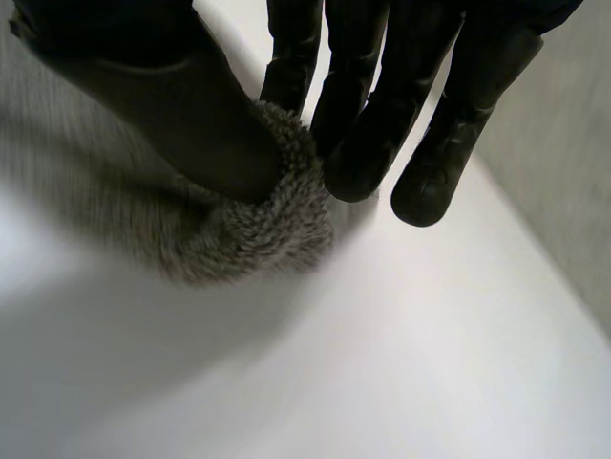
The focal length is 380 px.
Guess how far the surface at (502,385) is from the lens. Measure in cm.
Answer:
32.4 cm.
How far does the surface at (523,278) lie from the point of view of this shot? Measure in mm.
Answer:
479 mm.
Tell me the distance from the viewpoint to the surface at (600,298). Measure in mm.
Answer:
571 mm.
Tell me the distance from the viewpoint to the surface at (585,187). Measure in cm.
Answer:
54.5 cm.
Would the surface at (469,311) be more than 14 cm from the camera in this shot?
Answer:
Yep.
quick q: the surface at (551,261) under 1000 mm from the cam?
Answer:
Yep.
